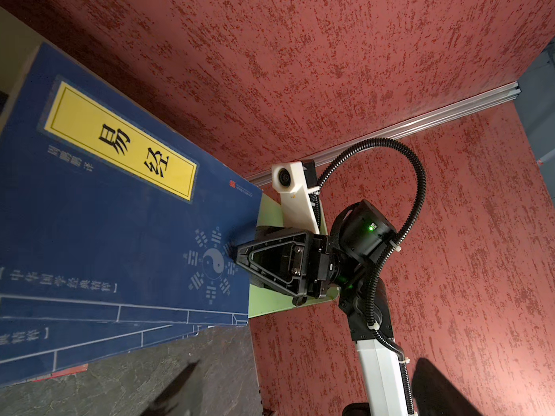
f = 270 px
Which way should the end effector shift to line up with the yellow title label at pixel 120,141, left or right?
Left.
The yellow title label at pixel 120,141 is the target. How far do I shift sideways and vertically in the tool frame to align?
0.118m left / 0.054m up.
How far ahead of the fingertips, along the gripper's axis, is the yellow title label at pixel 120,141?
0.109m.
